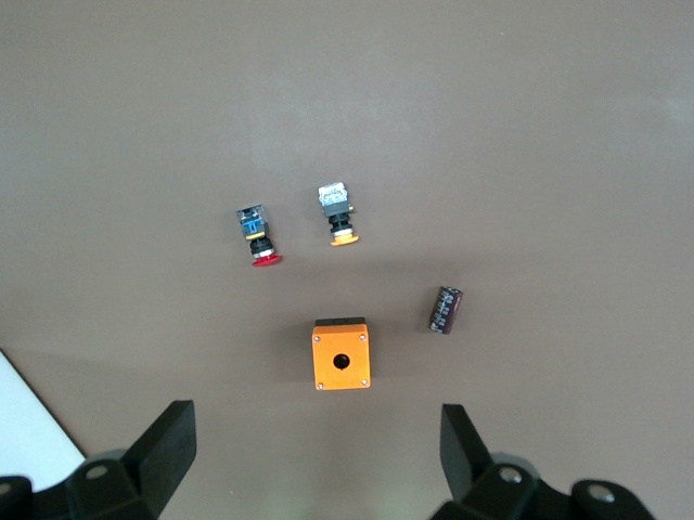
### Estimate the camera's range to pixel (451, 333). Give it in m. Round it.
0.61 meters

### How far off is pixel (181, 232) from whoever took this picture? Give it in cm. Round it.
57 centimeters

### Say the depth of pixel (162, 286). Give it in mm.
587 millimeters

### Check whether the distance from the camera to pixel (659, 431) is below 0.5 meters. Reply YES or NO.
NO

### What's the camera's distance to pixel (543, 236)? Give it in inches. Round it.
23 inches

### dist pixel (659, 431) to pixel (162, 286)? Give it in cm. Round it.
78 centimeters

